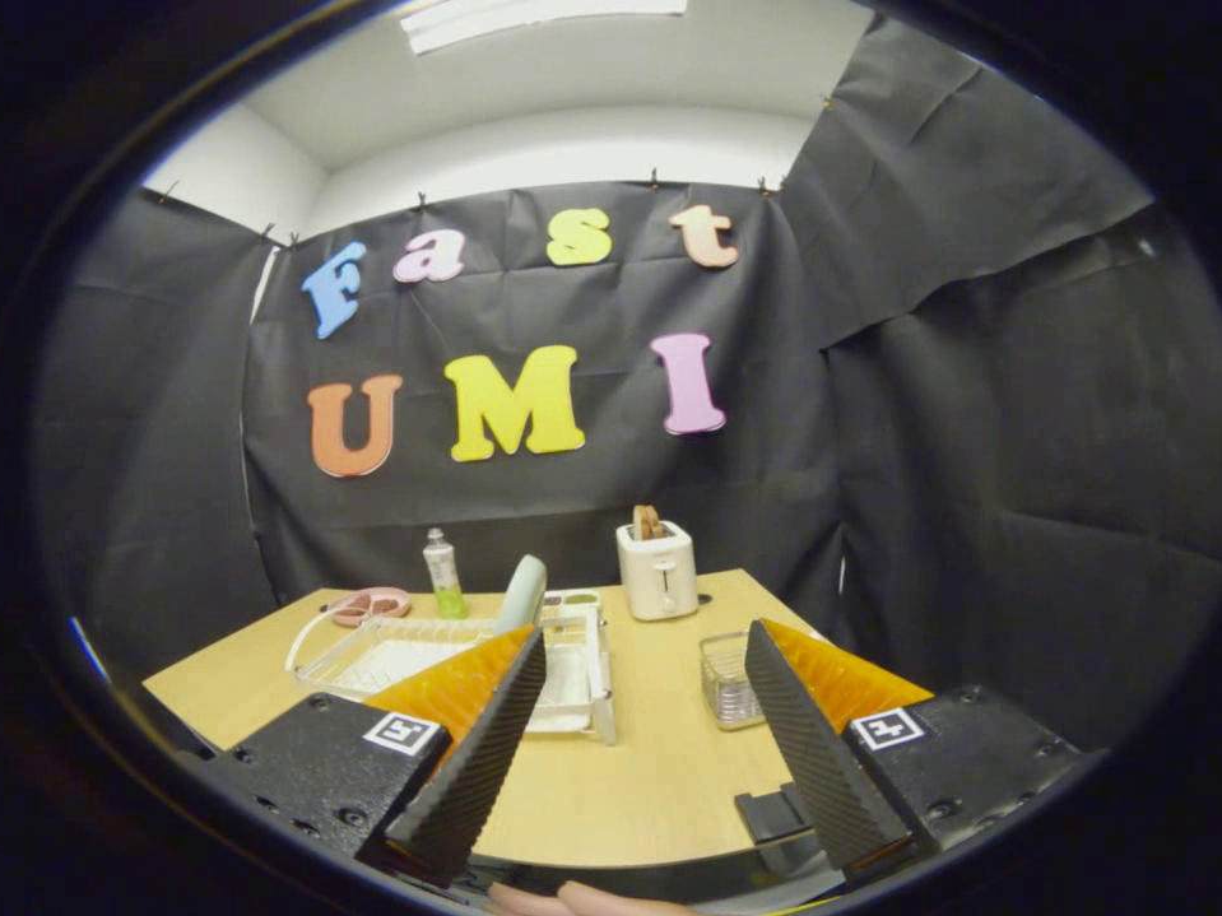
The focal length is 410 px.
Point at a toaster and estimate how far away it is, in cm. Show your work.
Pixel: (658, 570)
Edge pixels: (621, 574), (693, 566)
Apparent size = sqrt((693 - 621)**2 + (574 - 566)**2) = 72 px
Physical size ~ 12.5 cm
Depth = focal length * physical size / apparent size = 410 * 12.5 / 72 = 71.2 cm
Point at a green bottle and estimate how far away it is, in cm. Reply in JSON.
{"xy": [445, 576], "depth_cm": 70.6}
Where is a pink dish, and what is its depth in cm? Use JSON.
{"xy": [371, 604], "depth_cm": 71.4}
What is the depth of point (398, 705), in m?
0.07
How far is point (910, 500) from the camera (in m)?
0.77
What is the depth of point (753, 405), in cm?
108.3
